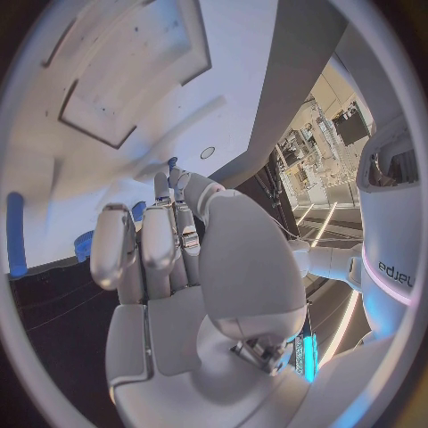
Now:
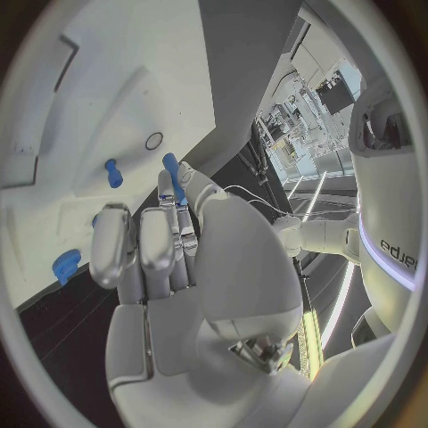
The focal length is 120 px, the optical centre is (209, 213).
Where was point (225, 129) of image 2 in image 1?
[252, 152]
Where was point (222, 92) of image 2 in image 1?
[260, 124]
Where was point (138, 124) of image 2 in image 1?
[203, 137]
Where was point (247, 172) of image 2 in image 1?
[262, 193]
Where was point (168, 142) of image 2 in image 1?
[214, 156]
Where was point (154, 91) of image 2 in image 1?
[222, 116]
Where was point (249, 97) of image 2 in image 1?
[276, 129]
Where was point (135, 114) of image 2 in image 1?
[205, 129]
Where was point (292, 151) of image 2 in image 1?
[305, 178]
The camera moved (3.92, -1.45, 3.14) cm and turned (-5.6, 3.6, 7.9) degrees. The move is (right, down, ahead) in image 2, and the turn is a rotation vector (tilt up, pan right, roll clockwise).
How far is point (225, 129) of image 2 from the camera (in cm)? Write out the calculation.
Same point in image 1: (252, 152)
Lens distortion: too large to triangulate
Depth ≈ 24.6 cm
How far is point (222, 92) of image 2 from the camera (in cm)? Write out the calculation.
Same point in image 1: (260, 124)
Lens distortion: too large to triangulate
Depth ≈ 13.1 cm
